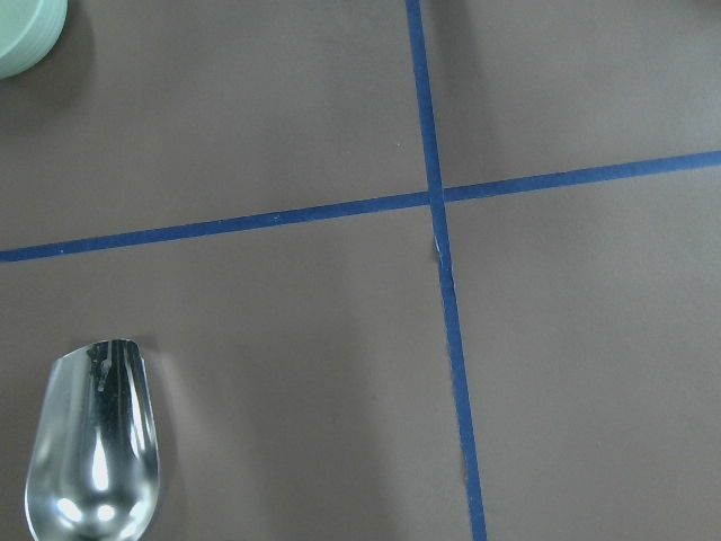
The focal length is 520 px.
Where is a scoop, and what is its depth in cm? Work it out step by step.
Location: (94, 473)
Endpoints: (35, 440), (156, 440)
Size in pixels = 156 - 35 = 121 px
Real size: about 8.4 cm
Depth = focal length * real size / size in pixels = 520 * 8.4 / 121 = 36.1 cm
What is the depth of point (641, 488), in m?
0.358
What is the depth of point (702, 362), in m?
0.356
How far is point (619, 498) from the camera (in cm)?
35.9
